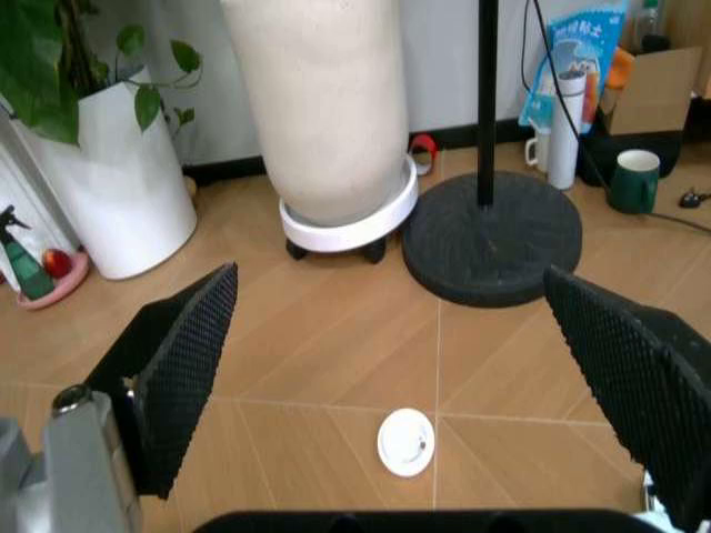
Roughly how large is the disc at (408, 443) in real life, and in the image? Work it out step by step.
Real span: about 9.6 cm
Edge pixels: (377, 443), (434, 443)
Apparent span = 434 - 377 = 57 px
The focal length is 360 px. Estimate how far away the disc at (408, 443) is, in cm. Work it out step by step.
Depth = focal length * real span / apparent span = 360 * 9.6 / 57 = 60.6 cm
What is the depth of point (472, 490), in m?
0.544
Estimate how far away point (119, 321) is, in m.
1.023
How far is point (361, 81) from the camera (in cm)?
74.9
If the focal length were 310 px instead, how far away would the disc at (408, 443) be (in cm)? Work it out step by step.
Depth = focal length * real span / apparent span = 310 * 9.6 / 57 = 52.2 cm
